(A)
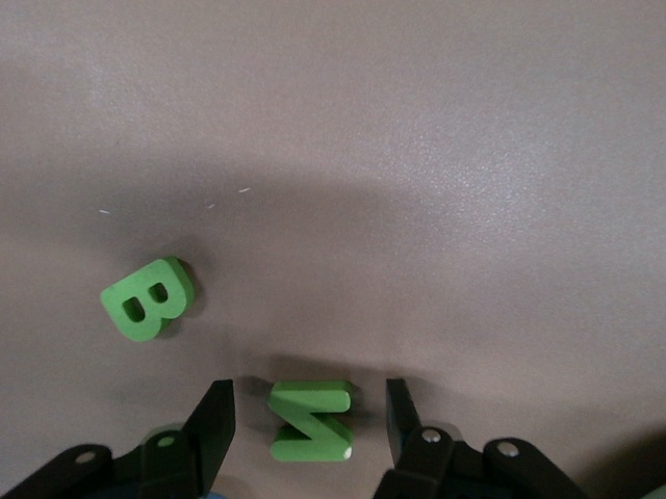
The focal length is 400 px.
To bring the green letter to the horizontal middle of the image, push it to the right.
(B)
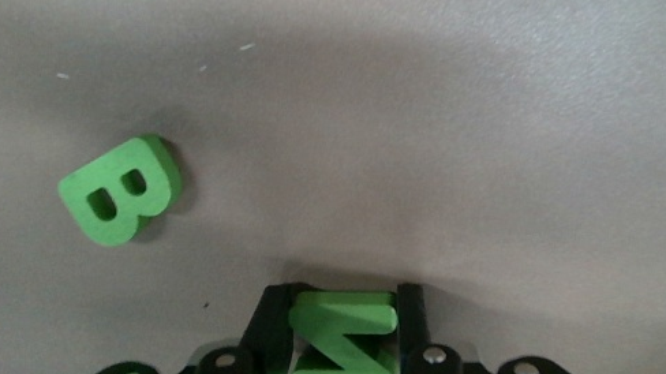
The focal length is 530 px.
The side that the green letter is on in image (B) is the left.
